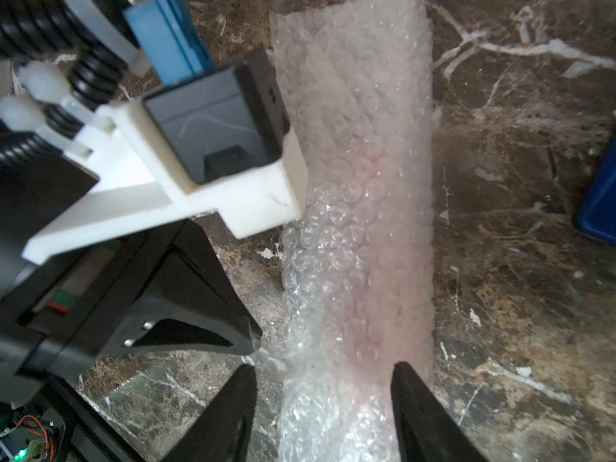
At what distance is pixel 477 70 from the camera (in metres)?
0.152

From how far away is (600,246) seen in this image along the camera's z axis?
128 millimetres

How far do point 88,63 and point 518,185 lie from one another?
0.638 feet

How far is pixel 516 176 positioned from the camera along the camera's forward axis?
0.143 meters

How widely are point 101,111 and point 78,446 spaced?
0.367 metres

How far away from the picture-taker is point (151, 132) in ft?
0.233

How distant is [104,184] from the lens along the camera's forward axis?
3.72 inches

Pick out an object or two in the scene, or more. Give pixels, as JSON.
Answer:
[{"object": "pink tint", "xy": [371, 255]}]

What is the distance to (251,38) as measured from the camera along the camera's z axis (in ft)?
0.705

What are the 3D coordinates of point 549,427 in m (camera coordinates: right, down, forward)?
(0.134, 0.102, 0.135)

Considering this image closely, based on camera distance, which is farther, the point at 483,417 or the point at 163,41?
the point at 483,417

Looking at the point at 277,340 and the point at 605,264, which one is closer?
the point at 605,264

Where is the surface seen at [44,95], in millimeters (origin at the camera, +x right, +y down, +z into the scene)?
(-70, -33, 73)

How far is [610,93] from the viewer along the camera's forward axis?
0.419ft

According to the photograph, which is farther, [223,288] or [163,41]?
[223,288]

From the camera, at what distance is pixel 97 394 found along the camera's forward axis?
11.03 inches

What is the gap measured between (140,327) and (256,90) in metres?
0.111

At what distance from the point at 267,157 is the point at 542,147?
6.34 inches
